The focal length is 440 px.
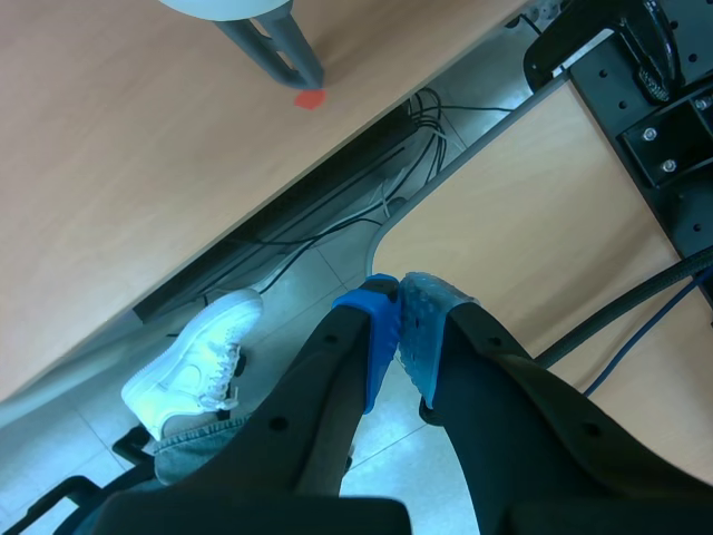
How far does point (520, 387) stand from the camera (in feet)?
0.248

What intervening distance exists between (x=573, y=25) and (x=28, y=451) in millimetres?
1829

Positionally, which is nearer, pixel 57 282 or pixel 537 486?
pixel 537 486

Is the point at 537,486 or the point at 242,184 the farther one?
the point at 242,184

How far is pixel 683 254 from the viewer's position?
14.39 inches

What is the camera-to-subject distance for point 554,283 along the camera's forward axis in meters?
0.386

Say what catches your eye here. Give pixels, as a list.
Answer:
- table leg [270, 42]

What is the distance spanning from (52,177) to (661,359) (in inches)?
23.97

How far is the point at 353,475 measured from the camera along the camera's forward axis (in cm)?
135.4

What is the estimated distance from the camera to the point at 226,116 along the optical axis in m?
0.409

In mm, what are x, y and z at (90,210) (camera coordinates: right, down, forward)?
(-273, -67, 439)

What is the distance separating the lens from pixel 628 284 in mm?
380

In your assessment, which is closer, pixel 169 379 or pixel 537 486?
pixel 537 486

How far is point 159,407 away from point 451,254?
54.5cm

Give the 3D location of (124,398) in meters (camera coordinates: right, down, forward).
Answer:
(-0.386, 0.199, 0.708)

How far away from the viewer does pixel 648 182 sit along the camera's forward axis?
35.1cm

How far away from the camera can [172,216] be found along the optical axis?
1.417 feet

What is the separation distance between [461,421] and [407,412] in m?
1.268
